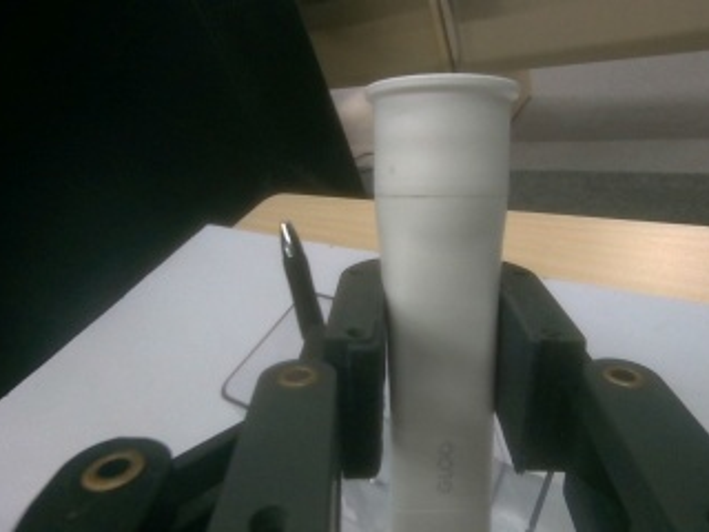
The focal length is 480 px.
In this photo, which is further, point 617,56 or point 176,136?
point 617,56

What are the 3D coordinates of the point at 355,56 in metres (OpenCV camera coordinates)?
(0.008, -0.724, 1.667)

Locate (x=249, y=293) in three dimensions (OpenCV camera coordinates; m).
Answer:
(-0.091, 0.024, 0.433)

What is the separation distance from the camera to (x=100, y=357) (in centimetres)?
43.8

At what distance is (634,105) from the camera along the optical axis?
5.647ft

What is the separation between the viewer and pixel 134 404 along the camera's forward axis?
0.374m

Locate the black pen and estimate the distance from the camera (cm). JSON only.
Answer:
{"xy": [300, 284], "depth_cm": 21.7}

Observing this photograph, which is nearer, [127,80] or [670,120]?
[127,80]

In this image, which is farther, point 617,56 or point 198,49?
point 617,56

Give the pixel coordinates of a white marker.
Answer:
(439, 275)

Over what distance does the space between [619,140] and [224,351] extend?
165.6 cm

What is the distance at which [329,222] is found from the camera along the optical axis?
1.720 feet

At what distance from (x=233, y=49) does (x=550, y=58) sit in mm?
915

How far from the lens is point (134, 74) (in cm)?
97.3

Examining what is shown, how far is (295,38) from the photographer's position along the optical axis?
1296 mm

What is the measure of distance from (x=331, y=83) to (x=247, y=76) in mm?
669

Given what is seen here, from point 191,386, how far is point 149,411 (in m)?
0.033

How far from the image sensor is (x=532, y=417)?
0.071 meters

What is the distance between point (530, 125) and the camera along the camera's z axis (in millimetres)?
1874
